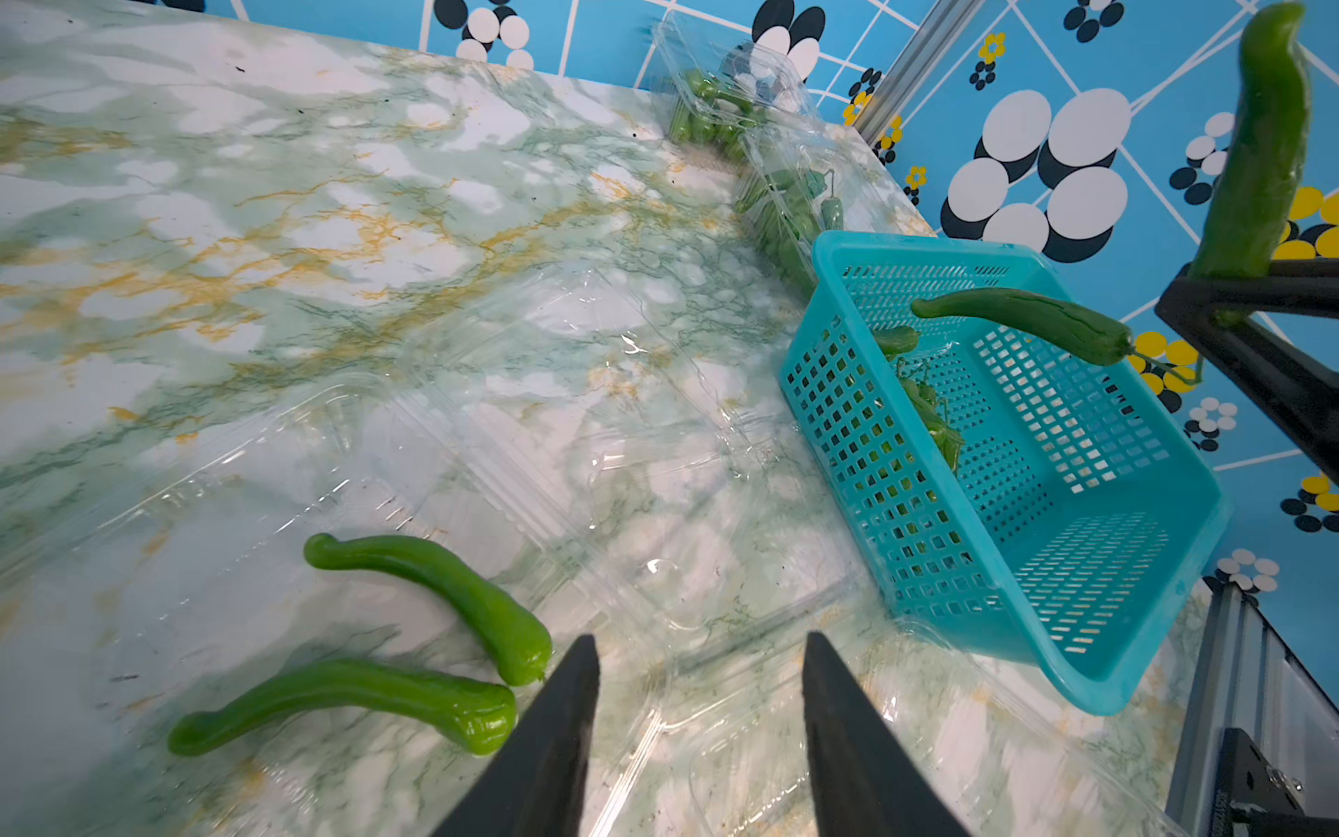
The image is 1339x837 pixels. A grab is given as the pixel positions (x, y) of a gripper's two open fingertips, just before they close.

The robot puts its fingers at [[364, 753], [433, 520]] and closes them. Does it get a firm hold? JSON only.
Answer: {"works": true}

